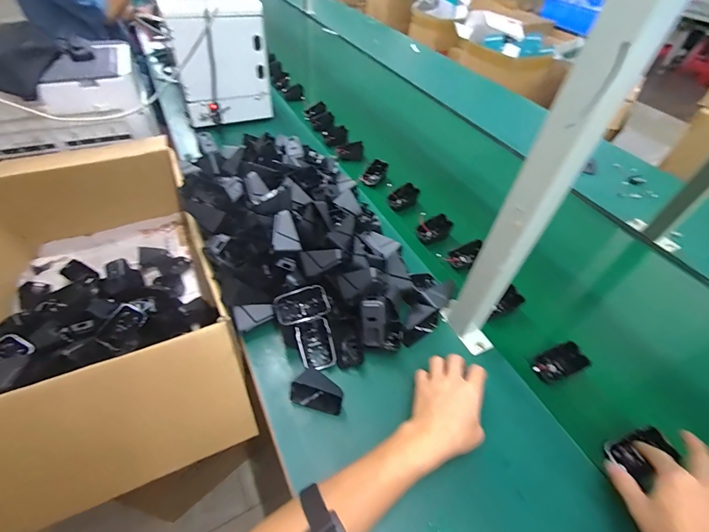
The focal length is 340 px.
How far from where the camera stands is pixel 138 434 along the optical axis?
44.6 centimetres

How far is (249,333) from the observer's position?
1.735 feet

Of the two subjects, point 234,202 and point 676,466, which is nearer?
point 676,466

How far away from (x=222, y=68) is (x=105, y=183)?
0.389m

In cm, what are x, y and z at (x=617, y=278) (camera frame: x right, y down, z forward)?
(75.3, 3.6, 98.8)

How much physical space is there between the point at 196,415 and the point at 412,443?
0.293 meters

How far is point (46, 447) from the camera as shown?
40.9 centimetres

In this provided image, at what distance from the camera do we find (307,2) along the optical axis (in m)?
1.852

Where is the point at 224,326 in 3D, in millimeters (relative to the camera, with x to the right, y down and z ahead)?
(-177, 82, 470)

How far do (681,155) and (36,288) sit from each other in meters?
1.881

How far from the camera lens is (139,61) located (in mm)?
1246

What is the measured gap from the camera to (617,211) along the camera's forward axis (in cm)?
85.3

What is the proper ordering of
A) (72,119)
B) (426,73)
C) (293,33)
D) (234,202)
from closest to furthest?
(234,202)
(72,119)
(426,73)
(293,33)

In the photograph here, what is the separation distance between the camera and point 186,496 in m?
0.988

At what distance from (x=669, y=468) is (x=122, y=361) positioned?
635 mm

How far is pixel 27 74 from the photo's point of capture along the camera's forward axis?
0.733 meters

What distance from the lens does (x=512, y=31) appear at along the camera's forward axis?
1938 mm

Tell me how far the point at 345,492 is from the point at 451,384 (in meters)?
0.171

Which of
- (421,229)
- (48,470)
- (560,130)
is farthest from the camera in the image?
(421,229)

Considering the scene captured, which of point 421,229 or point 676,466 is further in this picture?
point 421,229

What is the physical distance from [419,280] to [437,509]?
34.5cm

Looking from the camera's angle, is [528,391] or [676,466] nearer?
[676,466]

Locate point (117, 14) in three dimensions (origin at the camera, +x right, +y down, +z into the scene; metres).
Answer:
(-0.901, -0.956, 1.309)
